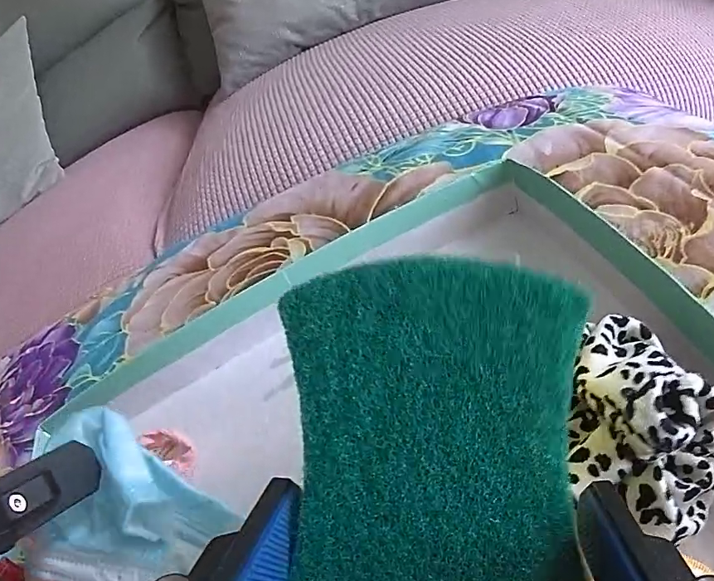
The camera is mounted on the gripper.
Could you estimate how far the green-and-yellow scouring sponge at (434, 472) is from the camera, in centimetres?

About 10.1 cm.

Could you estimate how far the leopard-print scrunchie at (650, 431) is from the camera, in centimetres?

About 10.6 cm.

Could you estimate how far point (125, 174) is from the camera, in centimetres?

About 62.6 cm.

